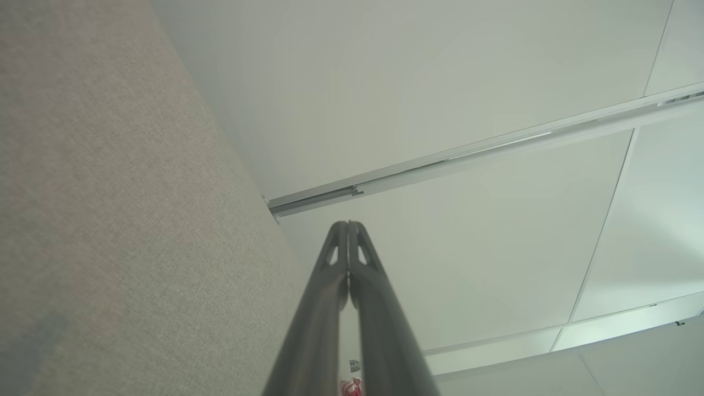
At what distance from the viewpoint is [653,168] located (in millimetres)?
761

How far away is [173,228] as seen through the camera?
21.6 cm

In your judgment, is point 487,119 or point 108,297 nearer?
point 108,297

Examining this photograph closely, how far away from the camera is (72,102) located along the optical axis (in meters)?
0.16

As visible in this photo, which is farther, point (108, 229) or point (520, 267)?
point (520, 267)

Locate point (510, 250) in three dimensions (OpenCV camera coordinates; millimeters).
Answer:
(540, 139, 938)

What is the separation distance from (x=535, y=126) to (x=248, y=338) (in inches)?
30.41

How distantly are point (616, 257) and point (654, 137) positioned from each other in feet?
1.63

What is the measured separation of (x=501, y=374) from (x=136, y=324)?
63.01 inches

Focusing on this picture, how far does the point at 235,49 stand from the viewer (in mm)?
529

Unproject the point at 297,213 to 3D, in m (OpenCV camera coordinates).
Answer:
(-0.167, 0.010, 0.802)

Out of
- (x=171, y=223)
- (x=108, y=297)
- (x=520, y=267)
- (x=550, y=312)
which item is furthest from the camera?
(x=550, y=312)

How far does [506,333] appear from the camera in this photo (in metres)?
1.26

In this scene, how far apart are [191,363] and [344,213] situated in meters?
0.63

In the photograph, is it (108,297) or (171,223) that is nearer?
(108,297)

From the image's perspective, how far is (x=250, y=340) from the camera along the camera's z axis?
27.7cm

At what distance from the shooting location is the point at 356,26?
1.711 feet

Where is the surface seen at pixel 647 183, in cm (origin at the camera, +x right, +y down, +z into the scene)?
(89.1, -8.3, 79.2)

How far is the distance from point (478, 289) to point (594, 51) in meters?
0.82

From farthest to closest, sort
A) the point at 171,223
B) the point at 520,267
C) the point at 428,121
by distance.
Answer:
the point at 520,267
the point at 428,121
the point at 171,223

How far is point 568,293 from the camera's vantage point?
3.631ft

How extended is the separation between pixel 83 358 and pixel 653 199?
130.7 cm

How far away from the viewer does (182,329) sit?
19.8cm
